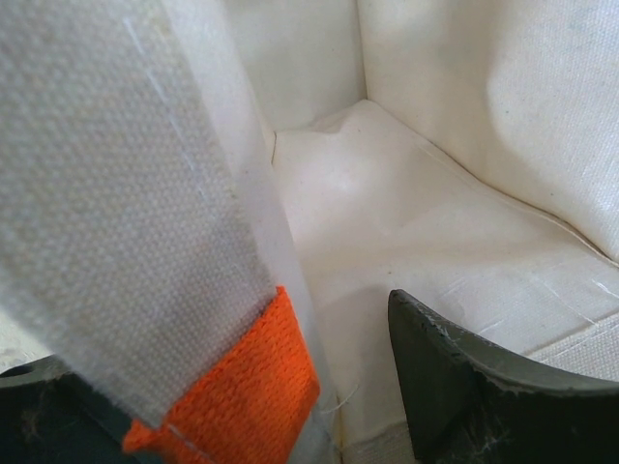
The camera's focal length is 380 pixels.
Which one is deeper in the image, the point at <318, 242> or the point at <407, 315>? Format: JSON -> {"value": "point at <318, 242>"}
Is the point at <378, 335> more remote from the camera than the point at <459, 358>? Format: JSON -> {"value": true}
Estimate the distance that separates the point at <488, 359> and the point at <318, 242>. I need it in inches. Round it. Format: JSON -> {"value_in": 4}
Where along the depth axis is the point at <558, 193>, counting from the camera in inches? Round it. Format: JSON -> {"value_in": 6}
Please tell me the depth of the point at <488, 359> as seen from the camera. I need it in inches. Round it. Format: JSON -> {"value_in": 3}
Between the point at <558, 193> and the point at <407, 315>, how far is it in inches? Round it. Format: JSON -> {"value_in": 3}
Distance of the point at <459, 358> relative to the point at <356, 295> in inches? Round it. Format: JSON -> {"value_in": 3}
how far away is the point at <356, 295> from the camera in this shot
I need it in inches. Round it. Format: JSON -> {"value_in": 6}
